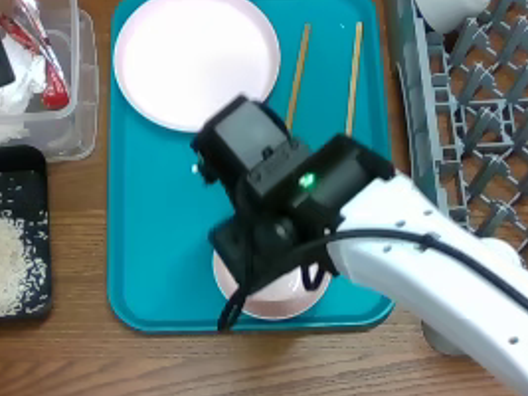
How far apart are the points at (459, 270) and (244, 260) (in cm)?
26.9
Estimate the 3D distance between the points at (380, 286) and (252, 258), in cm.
20.3
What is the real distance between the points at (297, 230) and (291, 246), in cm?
1.1
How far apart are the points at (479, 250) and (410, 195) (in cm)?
5.8
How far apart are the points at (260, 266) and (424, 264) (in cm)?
24.7
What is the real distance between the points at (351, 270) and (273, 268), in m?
0.186
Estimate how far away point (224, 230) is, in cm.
74.7
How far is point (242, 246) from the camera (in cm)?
74.7
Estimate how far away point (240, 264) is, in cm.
74.5
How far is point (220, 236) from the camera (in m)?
0.746
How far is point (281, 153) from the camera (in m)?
0.633
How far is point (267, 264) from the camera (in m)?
0.747
